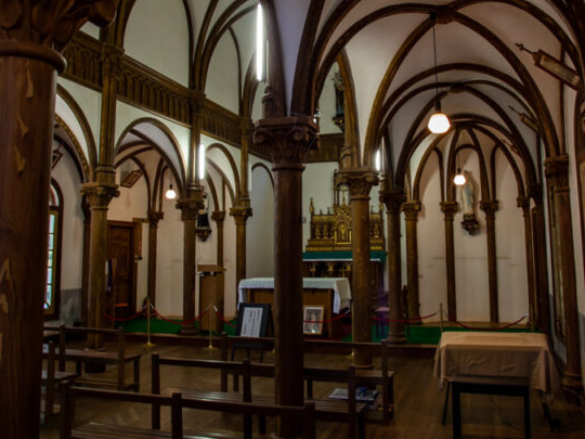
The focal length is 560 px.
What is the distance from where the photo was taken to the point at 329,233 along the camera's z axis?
18274 mm

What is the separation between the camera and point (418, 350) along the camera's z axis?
11.7 metres

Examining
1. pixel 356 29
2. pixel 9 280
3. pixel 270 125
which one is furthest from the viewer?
pixel 356 29

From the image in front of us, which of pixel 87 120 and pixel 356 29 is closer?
pixel 356 29

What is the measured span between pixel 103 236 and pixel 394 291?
6.25m

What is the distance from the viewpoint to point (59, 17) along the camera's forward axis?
2807 mm

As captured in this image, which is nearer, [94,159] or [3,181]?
[3,181]

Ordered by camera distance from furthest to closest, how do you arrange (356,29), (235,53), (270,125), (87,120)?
(235,53), (87,120), (356,29), (270,125)

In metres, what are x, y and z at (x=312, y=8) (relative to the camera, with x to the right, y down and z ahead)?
(0.22, -2.33, 6.02)

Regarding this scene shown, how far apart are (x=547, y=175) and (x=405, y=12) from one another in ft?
11.4

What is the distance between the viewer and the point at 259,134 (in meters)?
6.00

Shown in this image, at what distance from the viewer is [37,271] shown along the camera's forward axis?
8.84 feet

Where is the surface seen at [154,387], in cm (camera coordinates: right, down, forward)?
(-136, 164, 583)

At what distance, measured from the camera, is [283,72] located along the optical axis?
6.13 meters

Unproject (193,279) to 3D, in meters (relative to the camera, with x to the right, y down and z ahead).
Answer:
(-2.39, 1.40, 14.04)

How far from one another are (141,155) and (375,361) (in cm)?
1153

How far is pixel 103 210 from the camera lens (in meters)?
10.9

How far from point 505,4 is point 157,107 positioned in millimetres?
7293

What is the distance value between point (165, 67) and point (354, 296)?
6.52 m

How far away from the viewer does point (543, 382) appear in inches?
264

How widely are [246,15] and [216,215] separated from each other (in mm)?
6654

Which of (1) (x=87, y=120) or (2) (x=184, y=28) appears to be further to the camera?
(2) (x=184, y=28)

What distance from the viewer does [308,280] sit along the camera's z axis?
508 inches
